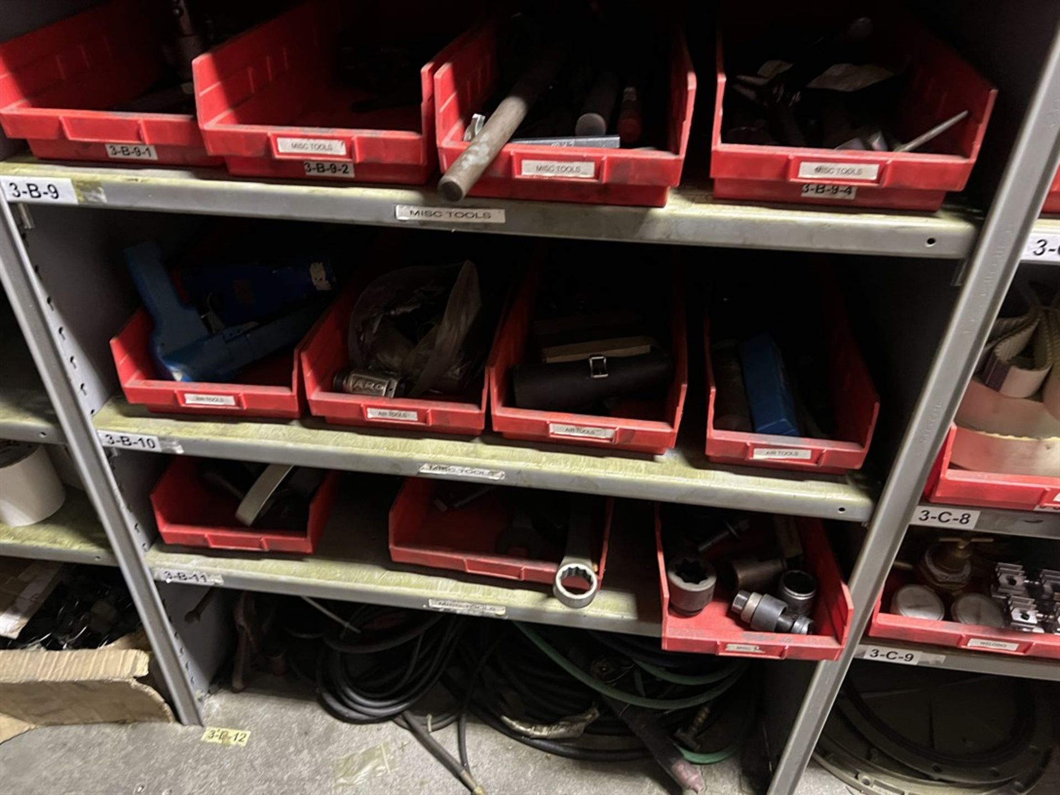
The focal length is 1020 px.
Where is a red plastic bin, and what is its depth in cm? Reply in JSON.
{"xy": [592, 162], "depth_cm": 87.5}
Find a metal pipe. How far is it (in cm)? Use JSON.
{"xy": [501, 126], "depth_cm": 86.2}
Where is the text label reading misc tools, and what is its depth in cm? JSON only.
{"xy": [450, 214], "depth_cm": 92.9}
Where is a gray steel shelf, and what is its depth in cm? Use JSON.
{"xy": [496, 461], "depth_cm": 107.3}
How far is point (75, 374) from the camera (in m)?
1.105
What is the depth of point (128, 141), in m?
0.963
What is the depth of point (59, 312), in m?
1.075
